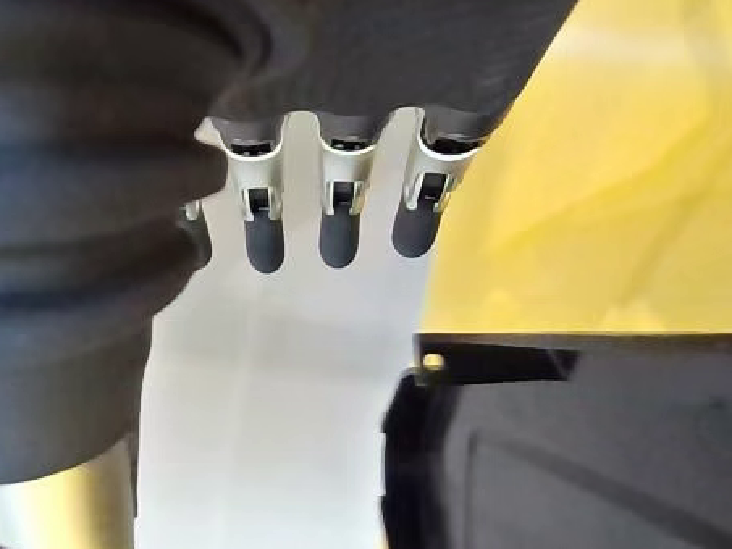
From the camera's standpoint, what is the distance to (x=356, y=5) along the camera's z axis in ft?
0.23

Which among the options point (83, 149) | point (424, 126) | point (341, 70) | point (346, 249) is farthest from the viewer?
point (346, 249)

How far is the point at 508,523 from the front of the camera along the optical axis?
18.3 cm

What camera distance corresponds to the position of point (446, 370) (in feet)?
0.52

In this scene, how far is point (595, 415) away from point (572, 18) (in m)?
0.19

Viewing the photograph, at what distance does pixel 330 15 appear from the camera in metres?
0.07

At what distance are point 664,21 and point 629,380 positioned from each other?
5.47 inches

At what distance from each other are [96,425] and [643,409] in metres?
0.13

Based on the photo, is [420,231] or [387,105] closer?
[387,105]

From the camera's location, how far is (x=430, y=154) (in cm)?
13.7

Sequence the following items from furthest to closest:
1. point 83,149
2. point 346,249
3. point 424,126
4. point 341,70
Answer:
point 346,249 → point 424,126 → point 341,70 → point 83,149

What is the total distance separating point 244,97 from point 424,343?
10.1 centimetres

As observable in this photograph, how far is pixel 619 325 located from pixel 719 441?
8.4 centimetres

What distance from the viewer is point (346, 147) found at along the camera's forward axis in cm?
15.2

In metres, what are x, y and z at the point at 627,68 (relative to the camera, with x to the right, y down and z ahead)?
(0.099, -0.078, 0.223)

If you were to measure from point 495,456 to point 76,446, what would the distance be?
0.17 metres

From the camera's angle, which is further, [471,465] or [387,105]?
[471,465]

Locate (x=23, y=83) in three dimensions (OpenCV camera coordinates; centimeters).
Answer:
(-2.9, -1.6, 4.2)

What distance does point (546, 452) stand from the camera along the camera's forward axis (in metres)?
0.17

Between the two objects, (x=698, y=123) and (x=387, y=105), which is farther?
(x=698, y=123)

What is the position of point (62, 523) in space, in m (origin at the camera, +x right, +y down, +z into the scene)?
(-0.039, 0.032, 0.059)

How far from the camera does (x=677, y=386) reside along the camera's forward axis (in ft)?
0.44

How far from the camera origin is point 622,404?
0.15 metres
